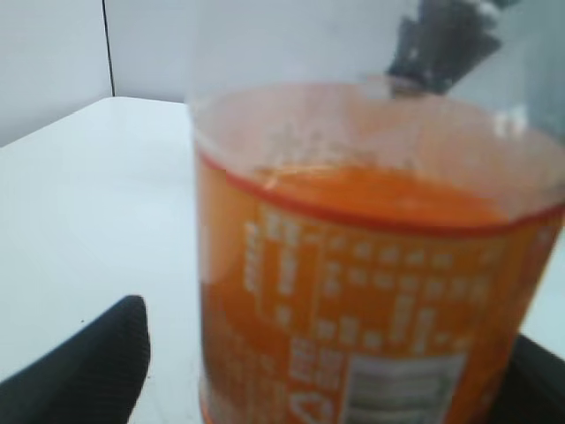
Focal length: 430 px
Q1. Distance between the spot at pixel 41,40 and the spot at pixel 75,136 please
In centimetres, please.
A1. I get 13.3 cm.

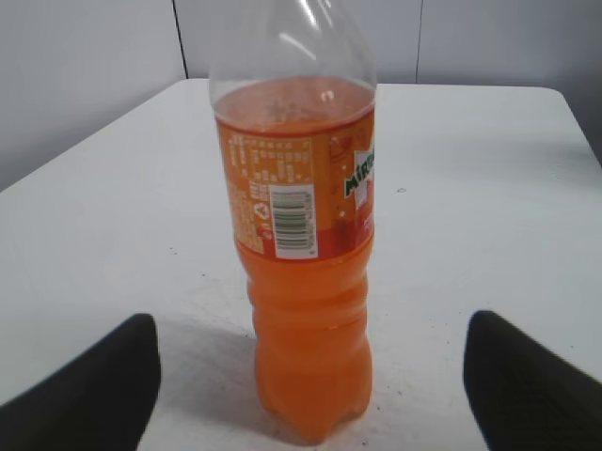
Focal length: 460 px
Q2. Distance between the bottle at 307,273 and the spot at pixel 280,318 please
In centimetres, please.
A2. I get 2.6 cm.

